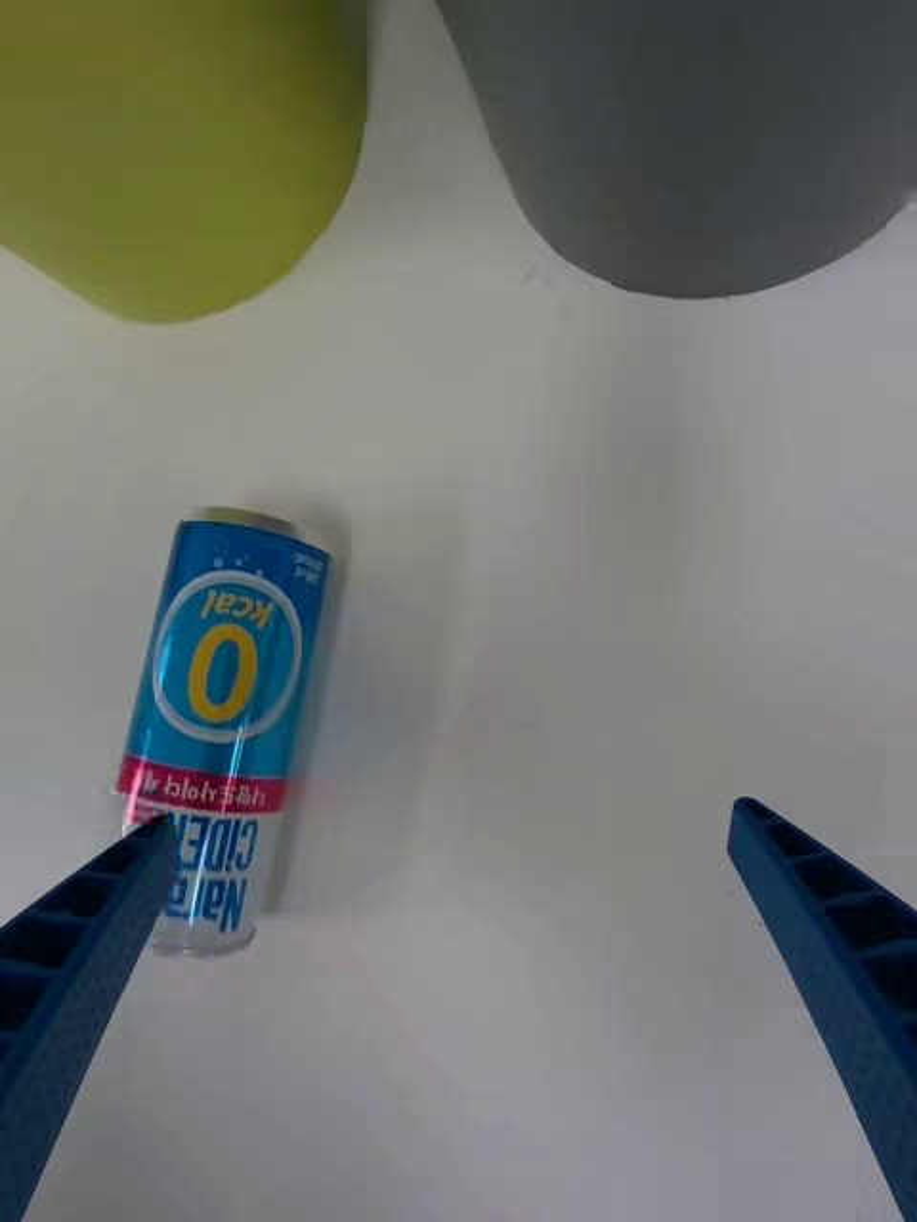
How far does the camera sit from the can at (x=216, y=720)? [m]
0.223

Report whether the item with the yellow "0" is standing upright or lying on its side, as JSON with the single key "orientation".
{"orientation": "lying on its side"}

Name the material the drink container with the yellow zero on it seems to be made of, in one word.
Metal

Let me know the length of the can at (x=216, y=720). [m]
0.131

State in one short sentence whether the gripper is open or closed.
The gripper is open.

